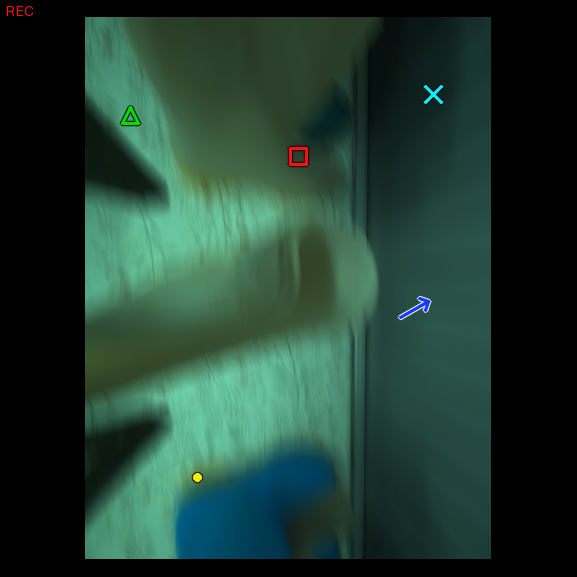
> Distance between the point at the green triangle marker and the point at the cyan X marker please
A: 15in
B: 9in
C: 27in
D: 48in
A
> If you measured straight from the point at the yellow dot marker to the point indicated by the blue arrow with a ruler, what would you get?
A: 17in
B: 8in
A
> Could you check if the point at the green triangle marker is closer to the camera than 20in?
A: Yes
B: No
A
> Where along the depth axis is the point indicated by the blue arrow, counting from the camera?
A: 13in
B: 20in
A
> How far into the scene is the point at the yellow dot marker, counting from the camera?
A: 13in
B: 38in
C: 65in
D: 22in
A
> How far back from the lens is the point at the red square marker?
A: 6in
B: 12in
B
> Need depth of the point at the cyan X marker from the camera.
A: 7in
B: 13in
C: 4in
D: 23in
B
